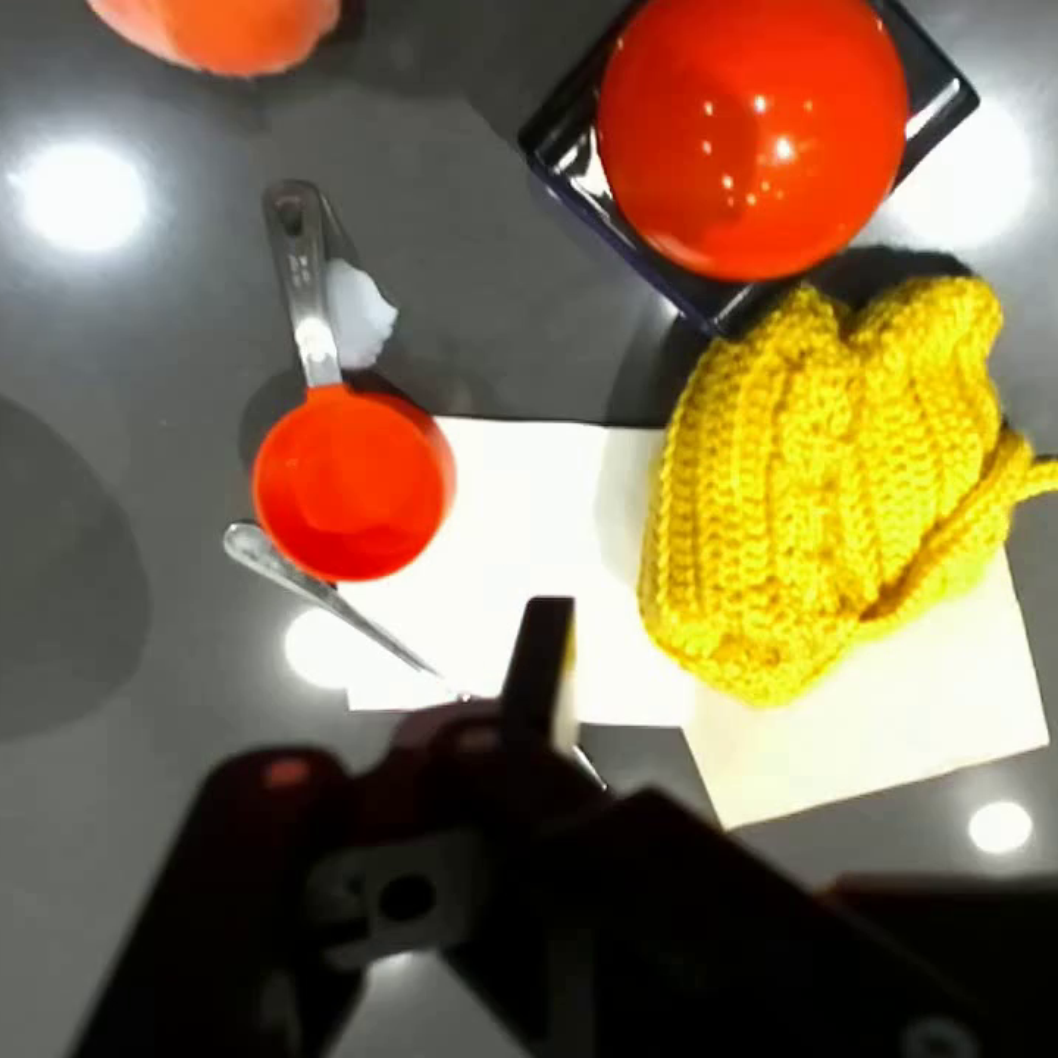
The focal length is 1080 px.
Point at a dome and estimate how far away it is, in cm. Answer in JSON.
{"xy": [750, 140], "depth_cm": 28.9}
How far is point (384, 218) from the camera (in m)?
0.403
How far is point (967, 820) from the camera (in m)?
0.540
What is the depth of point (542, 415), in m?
0.439
